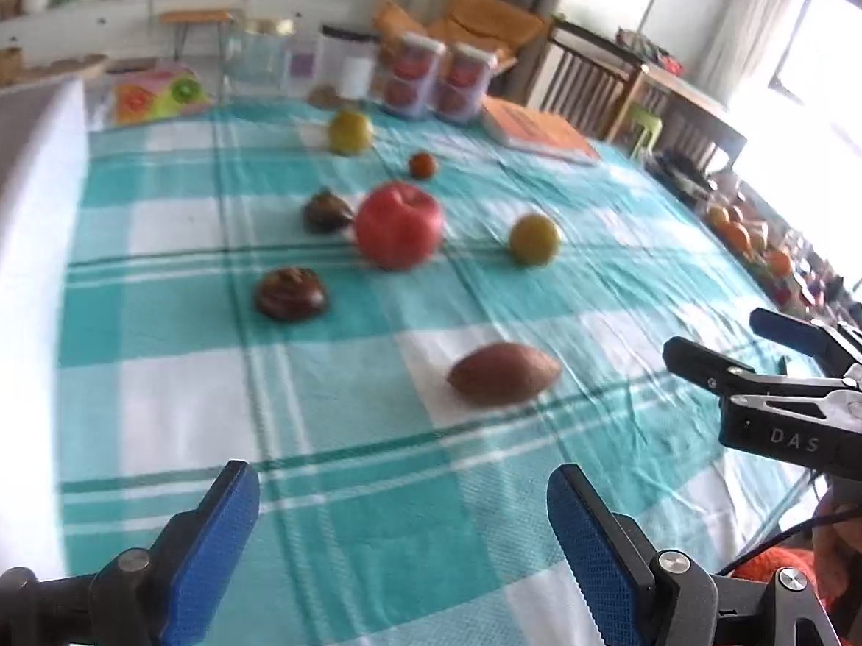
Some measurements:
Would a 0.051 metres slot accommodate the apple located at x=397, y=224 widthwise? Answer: no
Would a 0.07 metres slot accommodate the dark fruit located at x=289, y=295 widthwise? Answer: yes
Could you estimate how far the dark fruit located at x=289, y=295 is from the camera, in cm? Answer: 27.4
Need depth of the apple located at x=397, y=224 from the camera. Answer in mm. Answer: 313
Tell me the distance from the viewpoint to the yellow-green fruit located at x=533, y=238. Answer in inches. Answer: 15.1
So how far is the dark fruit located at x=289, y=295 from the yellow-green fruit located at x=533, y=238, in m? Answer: 0.226
